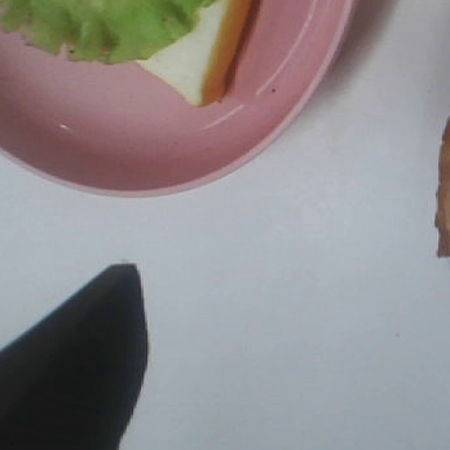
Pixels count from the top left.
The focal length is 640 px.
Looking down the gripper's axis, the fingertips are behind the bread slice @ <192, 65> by 13.5 cm.
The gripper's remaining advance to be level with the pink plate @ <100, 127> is 16.1 cm.
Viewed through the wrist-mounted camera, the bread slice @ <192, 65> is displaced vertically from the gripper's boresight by 0.9 cm up.
